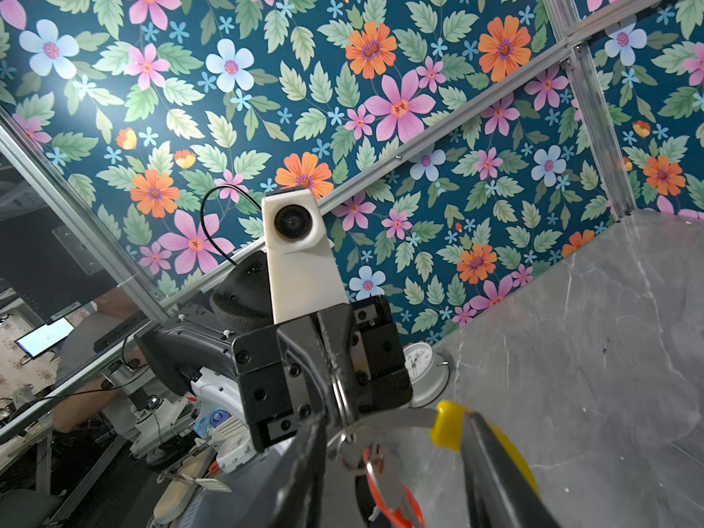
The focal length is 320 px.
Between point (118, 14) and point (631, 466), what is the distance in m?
0.999

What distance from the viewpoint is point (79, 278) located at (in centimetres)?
78.7

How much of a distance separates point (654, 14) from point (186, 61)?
82.0 centimetres

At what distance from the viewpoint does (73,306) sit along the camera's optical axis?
0.778 meters

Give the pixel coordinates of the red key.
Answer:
[392, 505]

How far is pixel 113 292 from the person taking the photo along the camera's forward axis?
2.778 feet

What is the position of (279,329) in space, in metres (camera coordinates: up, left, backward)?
(-0.033, 0.038, -0.183)

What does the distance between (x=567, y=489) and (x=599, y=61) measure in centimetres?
72.8

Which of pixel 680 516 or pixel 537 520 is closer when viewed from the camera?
pixel 537 520

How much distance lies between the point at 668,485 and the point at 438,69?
2.299 ft

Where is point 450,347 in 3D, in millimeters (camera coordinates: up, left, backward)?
(-171, -219, -681)

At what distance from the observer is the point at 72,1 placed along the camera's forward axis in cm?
59.4

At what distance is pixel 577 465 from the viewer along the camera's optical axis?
368mm

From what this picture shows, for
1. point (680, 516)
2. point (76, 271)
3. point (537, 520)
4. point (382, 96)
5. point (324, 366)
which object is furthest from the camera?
point (76, 271)

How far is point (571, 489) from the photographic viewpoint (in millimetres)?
355

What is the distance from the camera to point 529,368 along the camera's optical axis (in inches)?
20.24

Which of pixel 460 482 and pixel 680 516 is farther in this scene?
pixel 460 482

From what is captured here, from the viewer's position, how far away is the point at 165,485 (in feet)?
2.853
